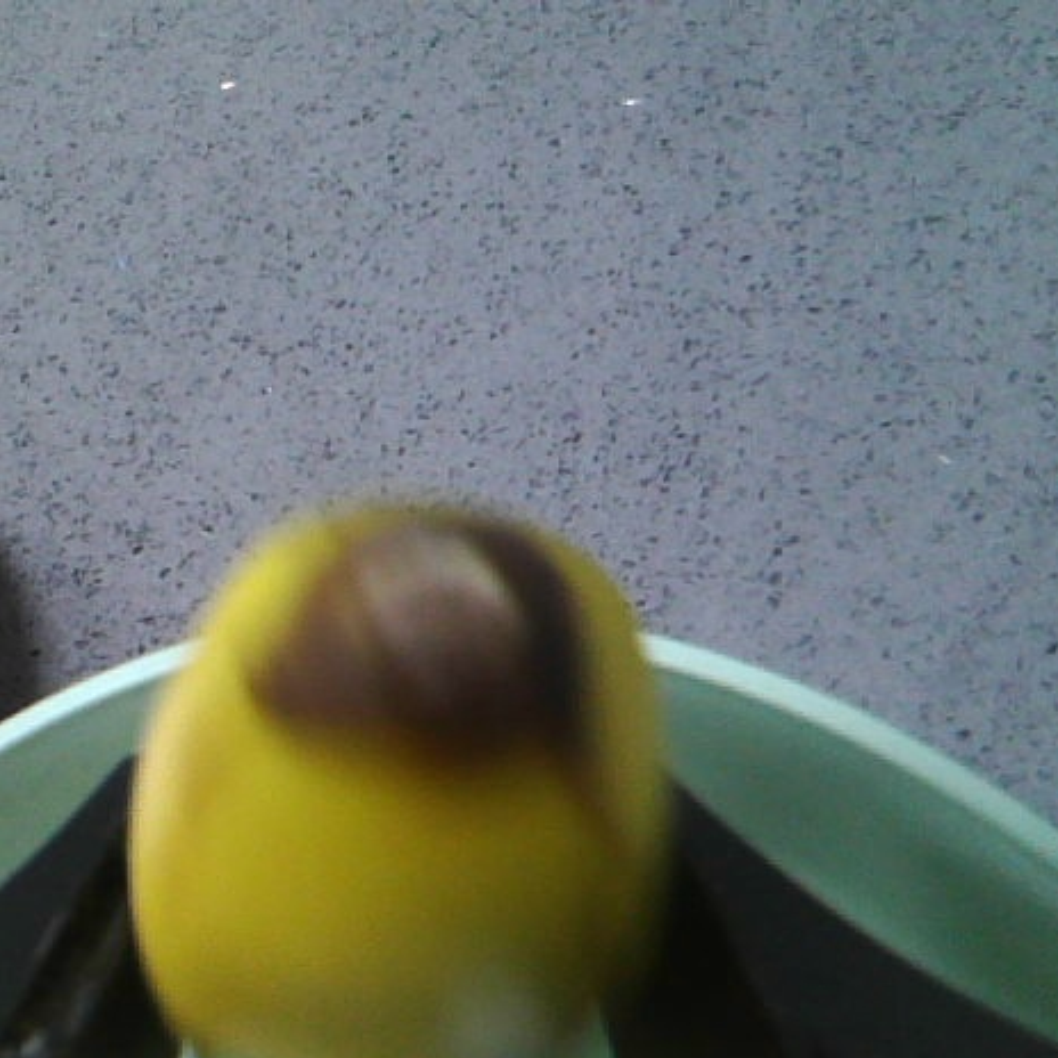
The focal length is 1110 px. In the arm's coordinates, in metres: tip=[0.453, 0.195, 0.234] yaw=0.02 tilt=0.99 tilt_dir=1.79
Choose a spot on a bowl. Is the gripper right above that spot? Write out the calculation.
Bowl: pixel (906, 913)
Spot straight below the gripper: (377, 827)
Gap right in the picture ~ 0.052 m
Gap up in the picture ~ -0.006 m
Picture right, in the arm's axes = (cos(yaw), sin(yaw)) = (cos(0.02), sin(0.02)) = (1.000, 0.020)
Picture up, in the arm's axes = (-sin(yaw), cos(yaw)) = (-0.020, 1.000)
Move = gap right * picture right + gap up * picture up = 0.052 * (1.000, 0.020) + (-0.006) * (-0.020, 1.000) = (0.052, -0.005) m
Goal = tip + move = (0.453, 0.195) + (0.052, -0.005) = (0.505, 0.190) m
Distance to move = sqrt(0.052**2 + (-0.005)**2) = 0.052 m
Lined up (within 0.02 m)? 0.052 >= 0.02, so no
